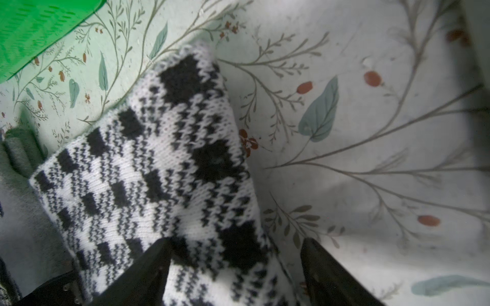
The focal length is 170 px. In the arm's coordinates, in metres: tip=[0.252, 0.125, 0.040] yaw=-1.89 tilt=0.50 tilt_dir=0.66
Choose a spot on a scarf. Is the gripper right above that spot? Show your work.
Scarf: pixel (159, 171)
Spot straight below the gripper: (239, 248)
Error right in the image ≈ -0.045 m
Error up in the image ≈ 0.038 m
Image right, in the arm's axes = (cos(yaw), sin(yaw)) = (cos(-1.89), sin(-1.89)) = (-0.314, -0.949)
Image up, in the arm's axes = (-sin(yaw), cos(yaw)) = (0.949, -0.314)
Move = error right * image right + error up * image up = -0.045 * (-0.314, -0.949) + 0.038 * (0.949, -0.314) = (0.050, 0.031) m
New position = tip + move = (0.252, 0.125) + (0.050, 0.031) = (0.302, 0.156) m
Length of the move = sqrt(0.050^2 + 0.031^2) = 0.059 m
Lined up (within 0.02 m)? 0.059 >= 0.02, so no
